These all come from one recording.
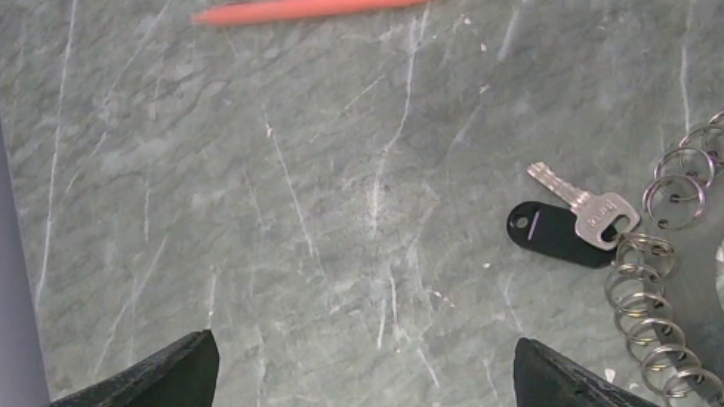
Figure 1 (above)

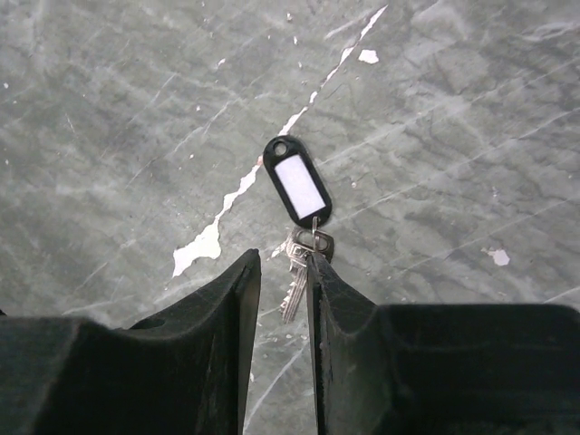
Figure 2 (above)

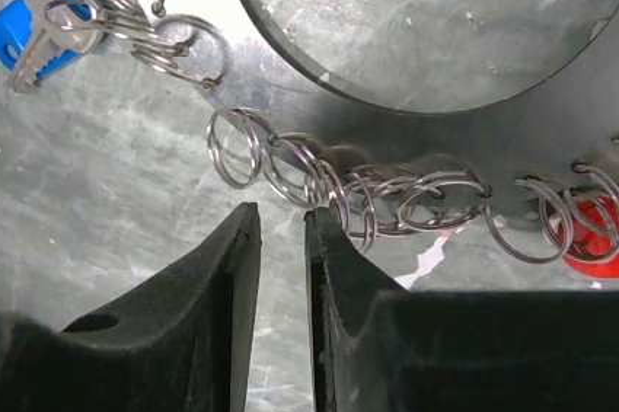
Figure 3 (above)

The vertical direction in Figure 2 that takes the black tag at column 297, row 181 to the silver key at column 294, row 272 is down.
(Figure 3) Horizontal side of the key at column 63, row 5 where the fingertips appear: right
